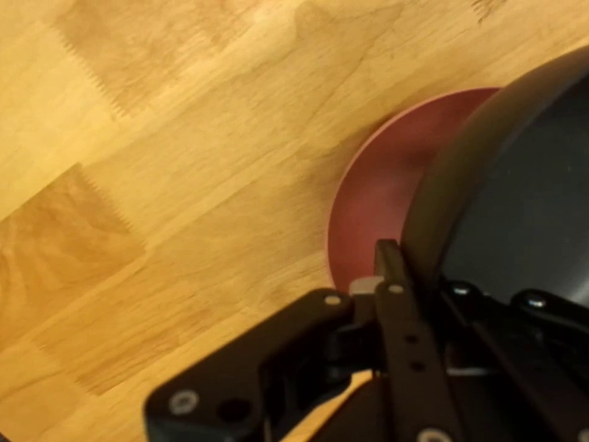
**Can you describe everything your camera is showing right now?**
I'm looking down at a light wooden surface with a reddish round dish on it. A large dark, rounded object, perhaps a bowl or pan, covers part of the dish at the right. My black gripper, with its visible screws, reaches in from the bottom.

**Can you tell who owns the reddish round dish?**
No, I can't tell who owns it from this photo.

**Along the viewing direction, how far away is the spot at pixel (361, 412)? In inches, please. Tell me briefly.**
It's roughly 3.3 inches from the lens.

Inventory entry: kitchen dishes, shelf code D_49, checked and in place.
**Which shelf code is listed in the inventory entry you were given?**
Shelf code D_49

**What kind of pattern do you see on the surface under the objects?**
It has wood grain, with jagged zigzag joints where some of the pieces meet.

